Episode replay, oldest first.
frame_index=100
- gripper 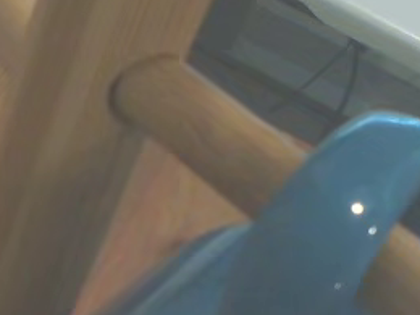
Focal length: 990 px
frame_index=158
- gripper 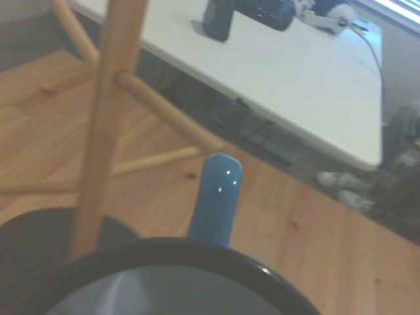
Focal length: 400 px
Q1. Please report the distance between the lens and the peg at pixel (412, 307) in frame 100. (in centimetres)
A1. ~12.3 cm

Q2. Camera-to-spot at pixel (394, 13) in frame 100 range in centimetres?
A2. ~65.9 cm

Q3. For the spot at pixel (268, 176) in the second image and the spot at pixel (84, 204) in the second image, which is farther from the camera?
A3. the spot at pixel (268, 176) in the second image

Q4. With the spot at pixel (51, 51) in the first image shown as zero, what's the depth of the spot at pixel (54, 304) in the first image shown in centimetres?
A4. ~2.1 cm

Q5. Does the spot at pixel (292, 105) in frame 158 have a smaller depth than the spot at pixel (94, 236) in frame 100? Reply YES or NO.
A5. NO

